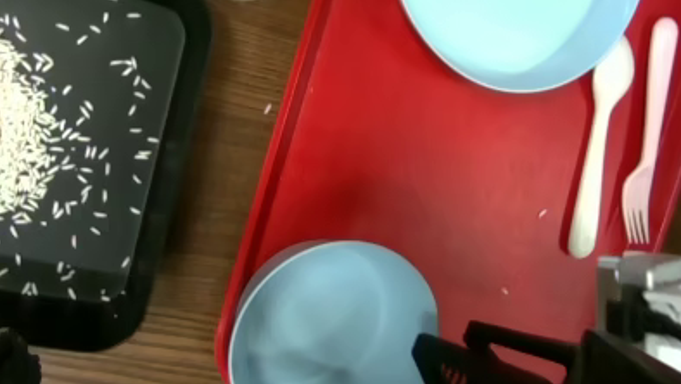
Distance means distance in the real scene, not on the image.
Kindly provide the distance between the point at 662,111 and the point at 522,121. Use a full sentence. Answer: The point at 522,121 lies at a distance from the point at 662,111 of about 11.0 centimetres.
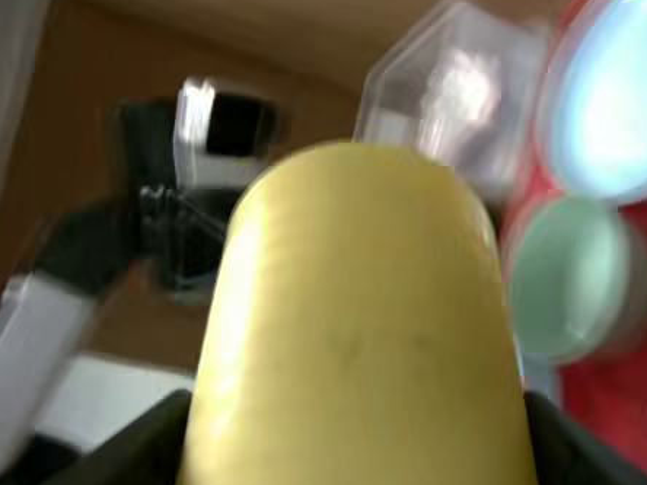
Kindly provide the distance between the point at 42,79 and the point at 427,206. Use a full sentence. Answer: The point at 427,206 lies at a distance from the point at 42,79 of about 108.8 centimetres.
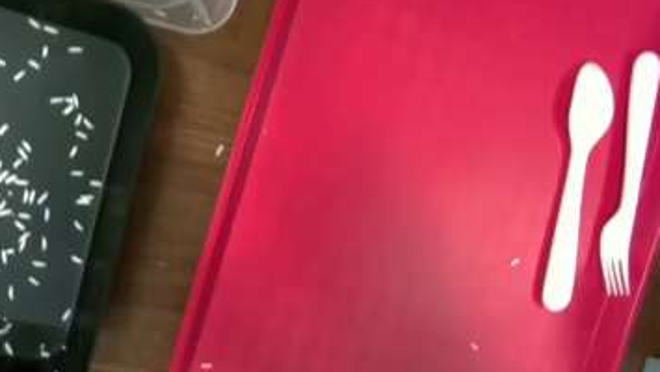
Kindly provide the distance between the point at 238,318 and the point at 385,190. Use a full sentence. Answer: The point at 385,190 lies at a distance from the point at 238,318 of about 11.2 centimetres.
